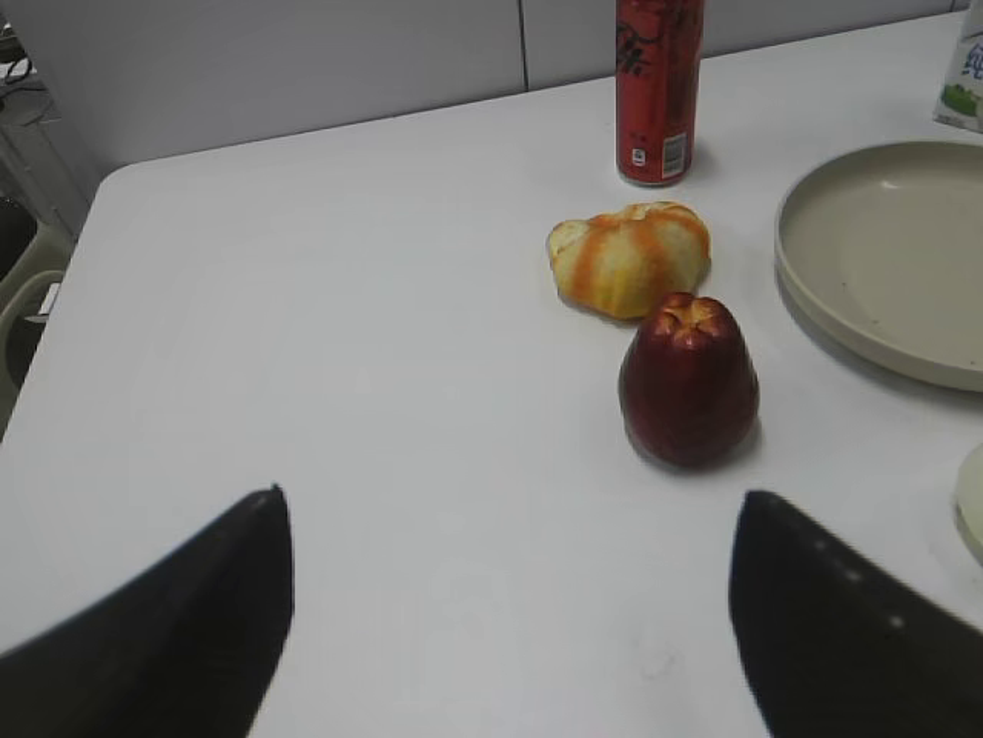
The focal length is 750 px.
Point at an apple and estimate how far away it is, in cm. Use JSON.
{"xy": [687, 385], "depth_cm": 34.6}
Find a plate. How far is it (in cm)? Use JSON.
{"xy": [879, 234], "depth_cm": 48.0}
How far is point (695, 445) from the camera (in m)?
0.361
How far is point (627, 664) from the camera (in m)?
0.318
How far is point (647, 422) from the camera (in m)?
0.365
